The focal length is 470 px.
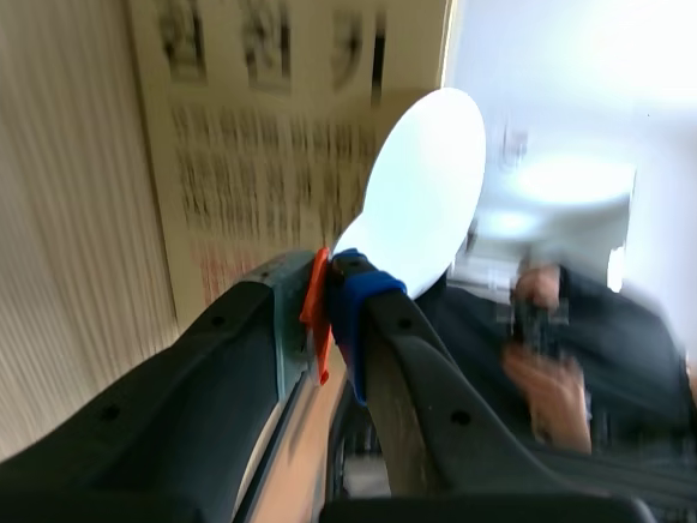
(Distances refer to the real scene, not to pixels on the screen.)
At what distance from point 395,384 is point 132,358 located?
0.498 ft

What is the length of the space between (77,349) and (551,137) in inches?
108.96

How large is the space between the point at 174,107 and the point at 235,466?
0.12 metres

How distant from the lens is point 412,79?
135mm

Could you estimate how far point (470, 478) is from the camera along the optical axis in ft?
0.18

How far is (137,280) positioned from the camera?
184 millimetres

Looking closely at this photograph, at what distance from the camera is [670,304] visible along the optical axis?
7.680 ft

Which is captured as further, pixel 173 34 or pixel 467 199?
pixel 467 199

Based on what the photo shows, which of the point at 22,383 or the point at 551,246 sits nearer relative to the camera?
the point at 22,383

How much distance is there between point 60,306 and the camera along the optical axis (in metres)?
0.15

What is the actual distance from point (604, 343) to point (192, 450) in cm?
103.8

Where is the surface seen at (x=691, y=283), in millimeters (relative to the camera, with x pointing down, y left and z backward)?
(116, -1777, -2323)

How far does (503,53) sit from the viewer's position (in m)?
1.99

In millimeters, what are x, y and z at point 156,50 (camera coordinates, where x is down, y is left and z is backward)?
(-68, 62, -153)

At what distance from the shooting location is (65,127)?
138 mm

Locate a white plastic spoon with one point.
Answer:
(422, 193)

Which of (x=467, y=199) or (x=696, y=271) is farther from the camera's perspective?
(x=696, y=271)

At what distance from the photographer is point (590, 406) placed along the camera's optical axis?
908 mm
